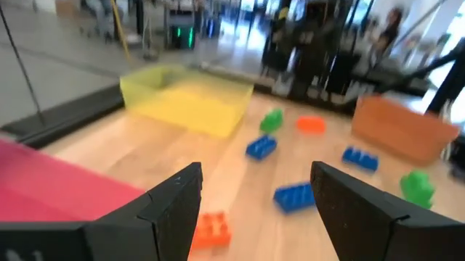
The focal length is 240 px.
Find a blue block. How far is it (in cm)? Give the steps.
Position in the image: (294, 199)
Edges: (290, 186), (297, 210)
Apparent size = √((297 - 290)² + (210 - 186)²) = 25 px
Actual size ≈ 3.4 cm
Distance from the camera = focal length × actual size / apparent size = 240 × 3.4 / 25 = 32.6 cm
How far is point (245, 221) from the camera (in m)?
0.301
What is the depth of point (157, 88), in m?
0.611
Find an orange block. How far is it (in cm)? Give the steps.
Position in the image: (212, 234)
Edges: (208, 213), (211, 246)
Apparent size = √((211 - 208)² + (246 - 213)²) = 33 px
Actual size ≈ 3.6 cm
Distance from the camera = focal length × actual size / apparent size = 240 × 3.6 / 33 = 26.2 cm
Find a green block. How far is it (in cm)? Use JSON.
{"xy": [417, 188], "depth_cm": 37.5}
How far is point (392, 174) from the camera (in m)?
0.453
